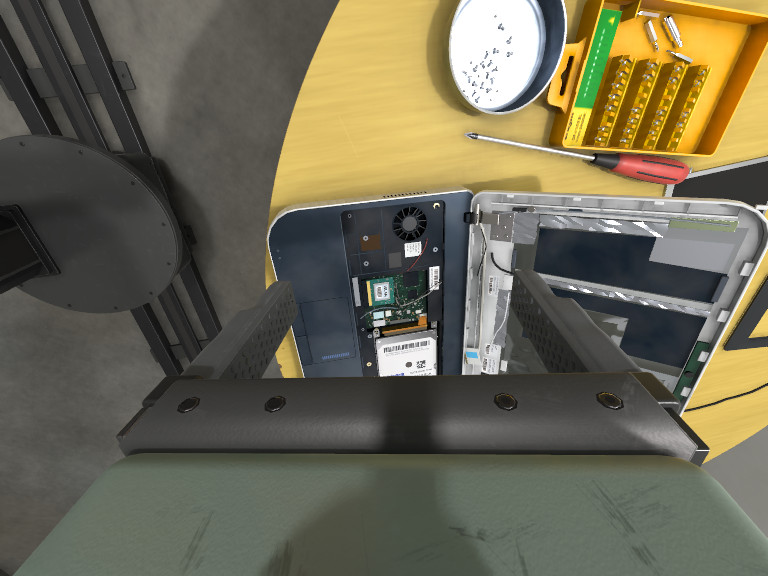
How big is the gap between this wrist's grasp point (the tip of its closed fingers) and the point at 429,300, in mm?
174

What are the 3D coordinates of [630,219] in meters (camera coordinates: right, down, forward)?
(0.178, -0.050, 0.230)

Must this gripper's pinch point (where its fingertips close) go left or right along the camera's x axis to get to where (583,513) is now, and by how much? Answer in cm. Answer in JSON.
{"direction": "right", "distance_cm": 2.1}

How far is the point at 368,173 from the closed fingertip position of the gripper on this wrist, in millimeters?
161

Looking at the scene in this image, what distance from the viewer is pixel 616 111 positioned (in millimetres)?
288

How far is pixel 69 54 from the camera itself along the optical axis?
76.5cm

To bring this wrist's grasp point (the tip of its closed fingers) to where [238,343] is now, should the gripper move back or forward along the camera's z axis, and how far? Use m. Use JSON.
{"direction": "back", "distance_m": 0.047}

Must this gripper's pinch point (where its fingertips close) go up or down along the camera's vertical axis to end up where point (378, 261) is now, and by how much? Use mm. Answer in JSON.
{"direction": "up", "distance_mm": 28}

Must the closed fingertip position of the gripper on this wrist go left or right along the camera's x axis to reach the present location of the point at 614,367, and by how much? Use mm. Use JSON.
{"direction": "right", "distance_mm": 57}

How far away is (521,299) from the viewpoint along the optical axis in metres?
0.143

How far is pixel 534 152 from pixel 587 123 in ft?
0.160

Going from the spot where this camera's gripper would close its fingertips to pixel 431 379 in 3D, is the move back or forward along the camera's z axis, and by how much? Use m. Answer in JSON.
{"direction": "back", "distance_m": 0.089}

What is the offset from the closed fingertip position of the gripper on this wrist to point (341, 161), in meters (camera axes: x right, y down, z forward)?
(-0.045, -0.112, 0.112)

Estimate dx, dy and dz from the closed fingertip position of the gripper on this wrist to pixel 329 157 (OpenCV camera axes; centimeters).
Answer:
(-5.5, -11.4, 10.9)

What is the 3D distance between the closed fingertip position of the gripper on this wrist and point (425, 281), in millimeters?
169

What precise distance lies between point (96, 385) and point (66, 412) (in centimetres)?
18.3

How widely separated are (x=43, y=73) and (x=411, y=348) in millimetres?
1107

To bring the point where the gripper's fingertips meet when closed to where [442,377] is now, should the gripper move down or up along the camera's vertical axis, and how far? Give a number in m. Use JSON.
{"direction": "down", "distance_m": 0.019}

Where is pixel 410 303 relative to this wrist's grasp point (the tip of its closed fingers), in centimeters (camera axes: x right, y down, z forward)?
(1.9, 1.4, 16.8)

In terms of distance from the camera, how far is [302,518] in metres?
0.049
